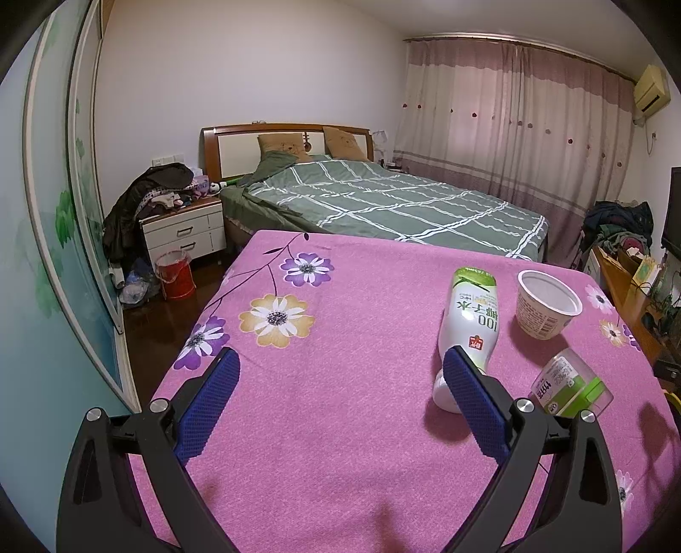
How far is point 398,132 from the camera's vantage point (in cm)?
308.1

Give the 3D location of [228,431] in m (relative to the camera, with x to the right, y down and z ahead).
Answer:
(-0.074, 0.103, 0.145)

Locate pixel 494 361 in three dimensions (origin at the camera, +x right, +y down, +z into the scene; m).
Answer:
(0.149, 0.077, 0.207)

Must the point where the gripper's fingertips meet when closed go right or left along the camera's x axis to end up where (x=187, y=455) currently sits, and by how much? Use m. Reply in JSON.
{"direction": "left", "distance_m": 0.044}

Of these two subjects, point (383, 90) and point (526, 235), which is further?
point (383, 90)

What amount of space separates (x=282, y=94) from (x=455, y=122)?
2013mm

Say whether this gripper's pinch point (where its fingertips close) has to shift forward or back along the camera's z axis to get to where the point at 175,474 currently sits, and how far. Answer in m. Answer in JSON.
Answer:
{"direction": "back", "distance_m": 0.091}

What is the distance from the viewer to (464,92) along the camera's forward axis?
223.7 centimetres

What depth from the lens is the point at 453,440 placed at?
0.146 metres

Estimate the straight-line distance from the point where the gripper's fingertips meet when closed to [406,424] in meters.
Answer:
0.087

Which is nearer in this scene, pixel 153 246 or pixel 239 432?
pixel 239 432

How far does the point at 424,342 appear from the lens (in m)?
0.230

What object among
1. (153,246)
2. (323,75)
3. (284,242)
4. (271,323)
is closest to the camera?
(271,323)

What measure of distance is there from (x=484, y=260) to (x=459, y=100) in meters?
3.153

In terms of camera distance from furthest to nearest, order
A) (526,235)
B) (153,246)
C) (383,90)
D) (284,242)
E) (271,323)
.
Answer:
(383,90)
(153,246)
(526,235)
(284,242)
(271,323)

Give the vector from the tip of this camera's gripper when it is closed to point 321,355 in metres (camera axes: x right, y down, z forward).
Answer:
(-0.013, 0.029, 0.084)

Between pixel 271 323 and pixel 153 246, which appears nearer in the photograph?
pixel 271 323

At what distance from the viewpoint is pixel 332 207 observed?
118.0 cm

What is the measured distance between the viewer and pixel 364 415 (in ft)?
0.546

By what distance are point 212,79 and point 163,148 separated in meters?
0.679

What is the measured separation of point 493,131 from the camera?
2.222m

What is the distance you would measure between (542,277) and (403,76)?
3.714 m

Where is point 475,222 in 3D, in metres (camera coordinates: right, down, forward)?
(0.712, -0.297, 1.203)

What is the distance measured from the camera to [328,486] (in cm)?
12.0

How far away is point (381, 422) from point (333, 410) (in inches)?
1.36

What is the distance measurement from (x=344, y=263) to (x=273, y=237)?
0.391ft

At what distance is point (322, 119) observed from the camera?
2.296 metres
